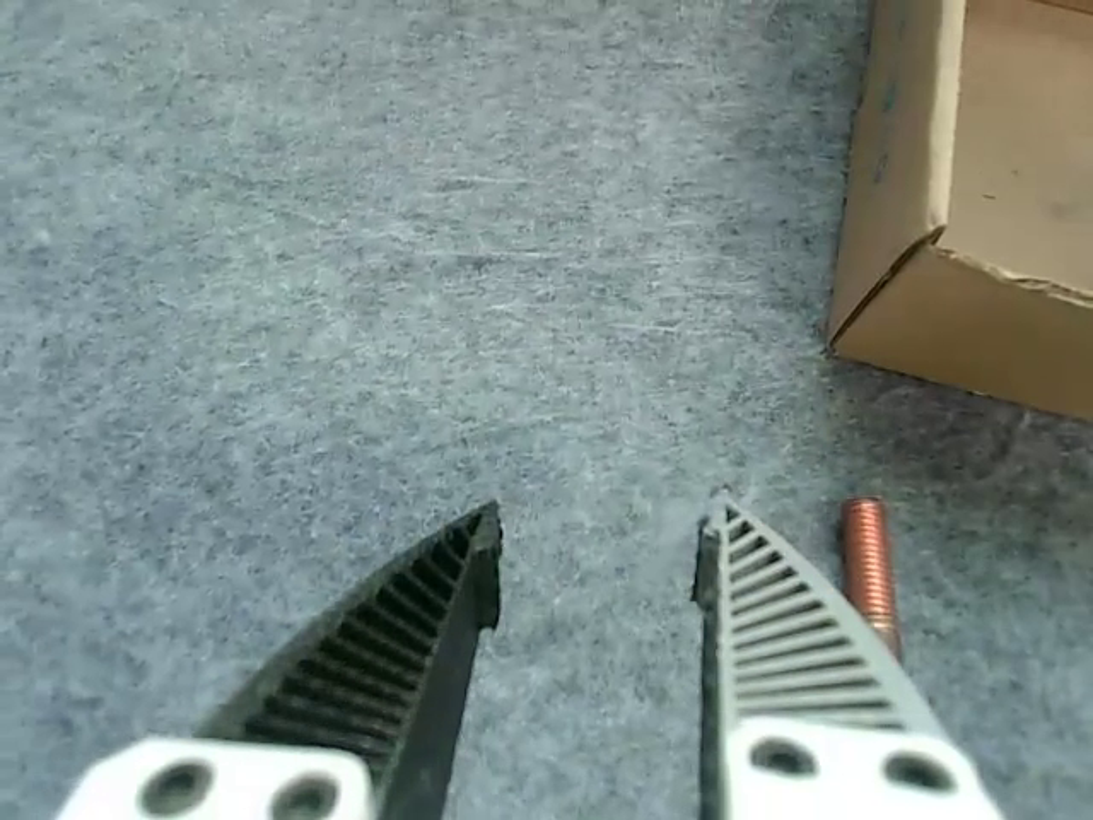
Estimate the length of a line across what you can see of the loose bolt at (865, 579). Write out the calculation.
Real size ≈ 1.1 cm
Edges: (843, 582), (894, 577)
Apparent size = √((894 − 843)² + (582 − 577)²) = 51 px
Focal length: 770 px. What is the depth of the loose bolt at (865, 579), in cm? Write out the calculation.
Distance from the camera = focal length × real size / apparent size = 770 × 1.1 / 51 = 16.6 cm
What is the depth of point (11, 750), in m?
0.151
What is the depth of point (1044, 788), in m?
0.158
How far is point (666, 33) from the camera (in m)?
0.243
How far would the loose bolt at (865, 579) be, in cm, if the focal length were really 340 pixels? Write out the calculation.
Distance from the camera = focal length × real size / apparent size = 340 × 1.1 / 51 = 7.3 cm
